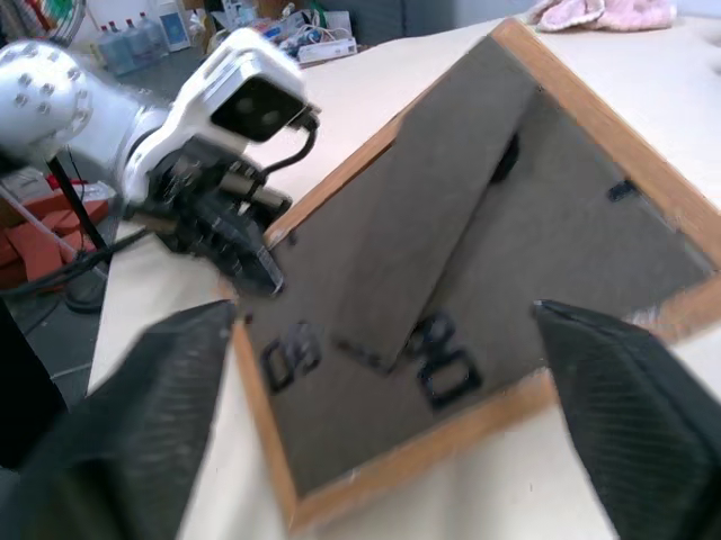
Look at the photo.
point [270, 214] depth beyond point [428, 460] ... 12.2 centimeters.
closer to viewer point [381, 394] vs point [287, 284] ... Point [381, 394].
line length point [381, 394] to point [428, 460] ... 2.7 centimeters.
estimated 3D distance, point [420, 295] to point [326, 320] ... 4.5 centimeters.
point [420, 295] distance from viewpoint ... 15.1 centimeters.
